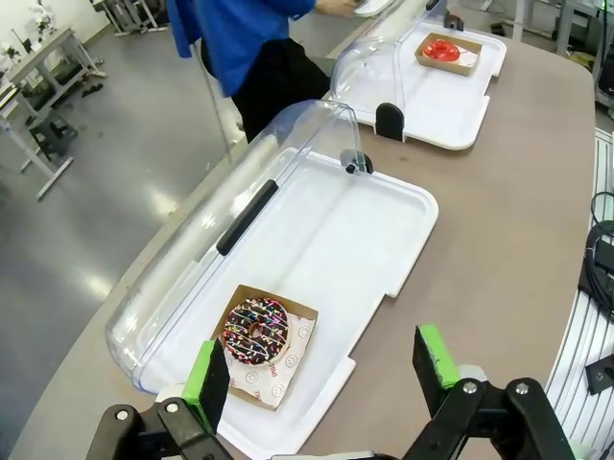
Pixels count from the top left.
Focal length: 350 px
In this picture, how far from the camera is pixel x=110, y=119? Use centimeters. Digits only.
269.1
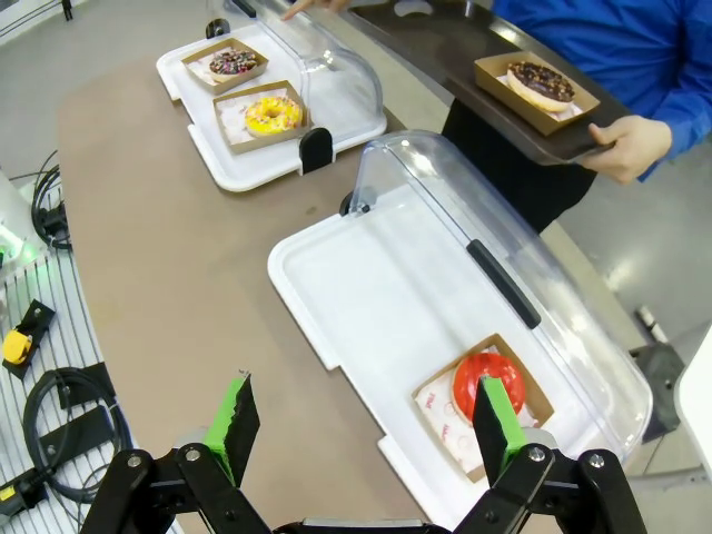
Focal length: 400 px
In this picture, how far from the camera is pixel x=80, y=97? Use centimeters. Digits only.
67.2
